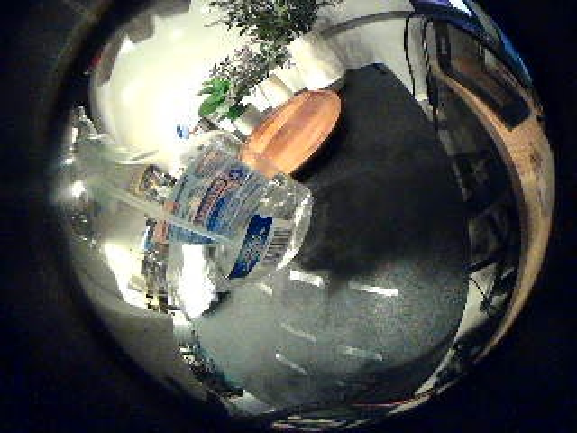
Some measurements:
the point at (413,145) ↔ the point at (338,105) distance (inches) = 4.9
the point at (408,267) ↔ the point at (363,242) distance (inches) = 2.0
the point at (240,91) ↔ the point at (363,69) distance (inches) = 13.8
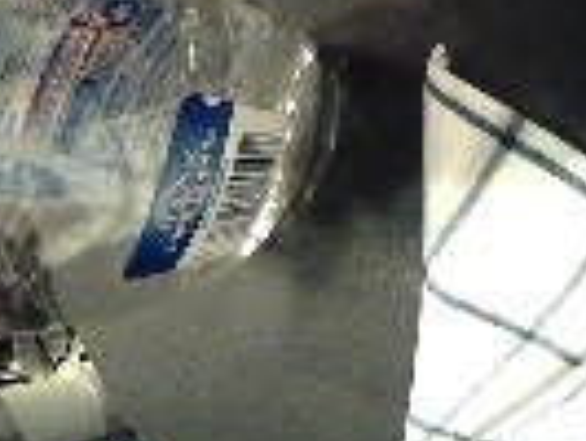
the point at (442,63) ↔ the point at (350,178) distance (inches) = 2.5
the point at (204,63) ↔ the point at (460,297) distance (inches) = 4.6
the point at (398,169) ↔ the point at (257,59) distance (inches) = 2.9
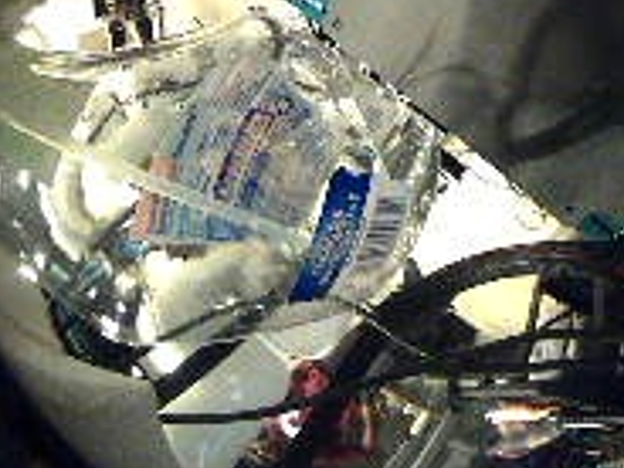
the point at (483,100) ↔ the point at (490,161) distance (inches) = 2.9
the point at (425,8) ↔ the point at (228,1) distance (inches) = 88.5
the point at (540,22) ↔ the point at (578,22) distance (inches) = 1.4
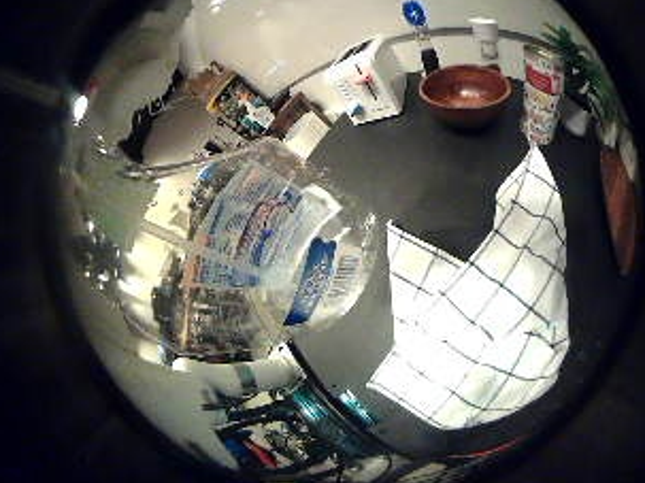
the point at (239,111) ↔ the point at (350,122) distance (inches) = 37.3
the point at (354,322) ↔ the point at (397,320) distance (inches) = 3.2
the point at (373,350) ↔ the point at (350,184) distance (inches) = 13.4
